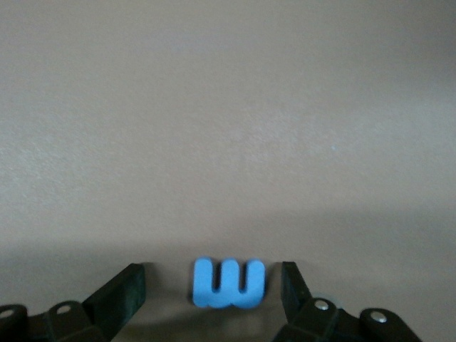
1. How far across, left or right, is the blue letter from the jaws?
1.0 cm right
